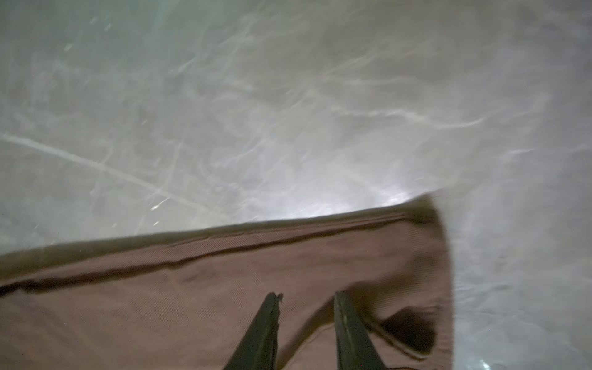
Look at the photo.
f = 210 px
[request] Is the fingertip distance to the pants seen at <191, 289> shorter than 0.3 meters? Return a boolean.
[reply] True
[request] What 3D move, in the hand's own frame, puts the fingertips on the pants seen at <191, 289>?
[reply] Left 0.107 meters, down 0.091 meters, forward 0.079 meters
